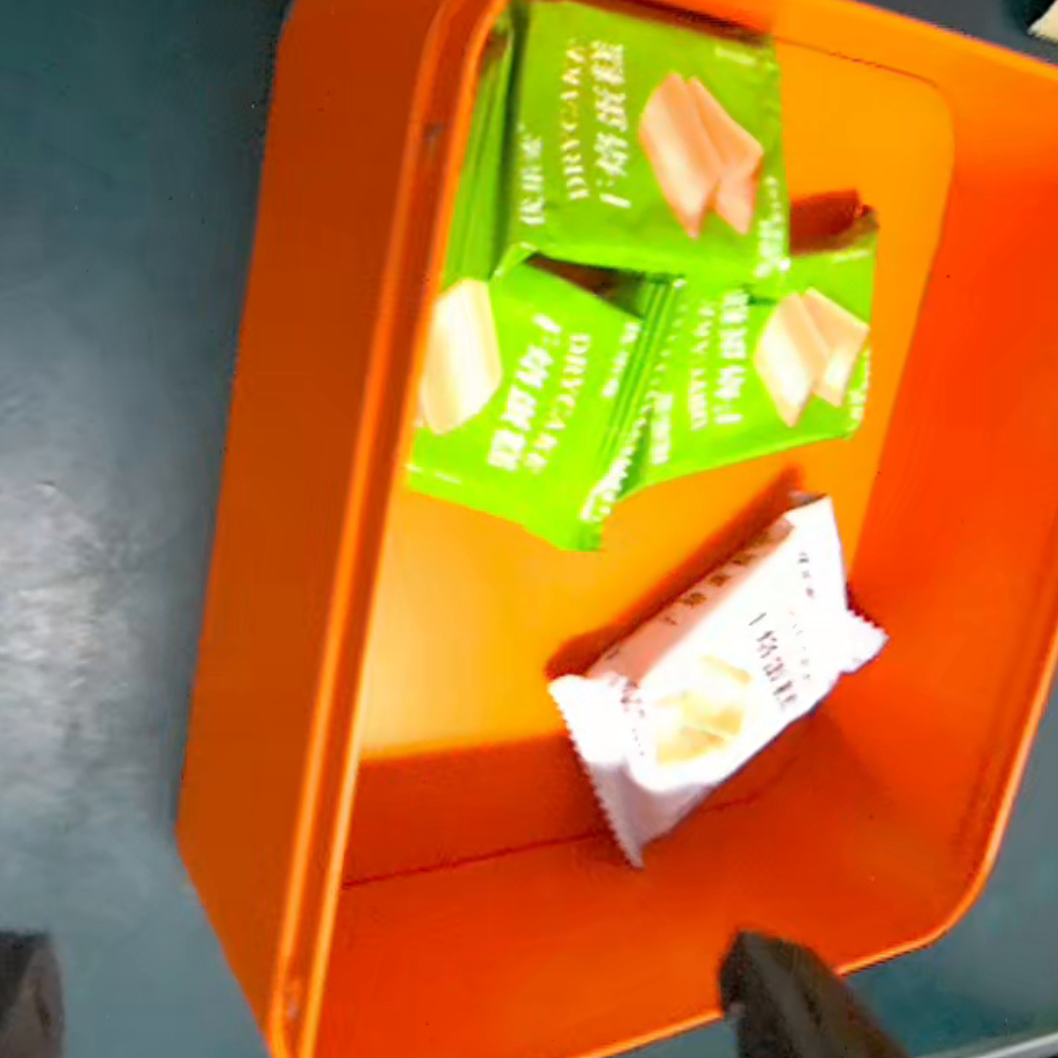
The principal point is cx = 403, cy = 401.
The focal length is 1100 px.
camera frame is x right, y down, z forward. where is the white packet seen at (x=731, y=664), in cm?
(7.8, 6.0, 25.5)
